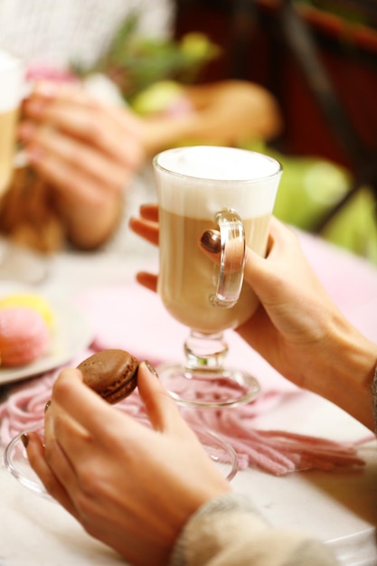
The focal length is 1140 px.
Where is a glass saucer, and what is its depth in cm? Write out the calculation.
Position in the image: (36, 486)
Endpoints: (5, 466), (235, 452)
Size in the image = √((235 - 5)² + (466 - 452)²) = 230 px
Real size ≈ 13.3 cm
Depth = focal length × real size / size in the image = 1140 × 13.3 / 230 = 65.9 cm
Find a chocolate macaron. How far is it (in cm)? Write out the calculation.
Position in the image: (110, 373)
Endpoints: (79, 364), (136, 382)
Size in the image = √((136 - 79)² + (382 - 364)²) = 60 px
Real size ≈ 3.3 cm
Depth = focal length × real size / size in the image = 1140 × 3.3 / 60 = 62.7 cm
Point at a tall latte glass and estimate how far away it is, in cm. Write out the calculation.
Position in the image: (195, 276)
Endpoints: (204, 404), (215, 147)
Size in the image = √((215 - 204)² + (404 - 147)²) = 257 px
Real size ≈ 16.0 cm
Depth = focal length × real size / size in the image = 1140 × 16.0 / 257 = 71.0 cm
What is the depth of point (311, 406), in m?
0.756
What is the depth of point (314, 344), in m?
0.694
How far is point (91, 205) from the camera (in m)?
1.065
